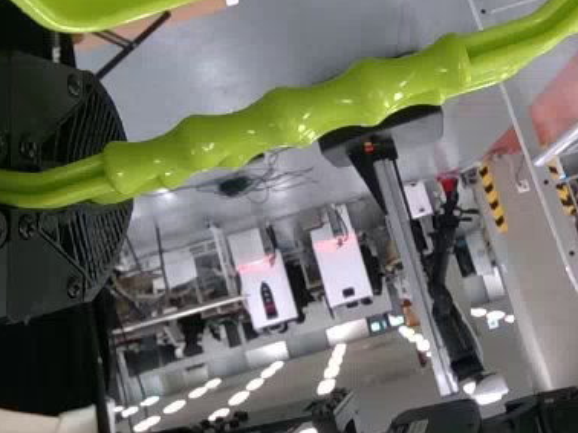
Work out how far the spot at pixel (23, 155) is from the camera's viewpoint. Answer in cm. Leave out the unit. 16.7
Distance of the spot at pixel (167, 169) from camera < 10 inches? yes
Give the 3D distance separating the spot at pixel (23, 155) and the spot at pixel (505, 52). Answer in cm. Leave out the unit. 12.9
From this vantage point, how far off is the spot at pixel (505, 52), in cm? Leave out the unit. 14.2
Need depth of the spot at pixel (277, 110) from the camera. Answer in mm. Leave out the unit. 148
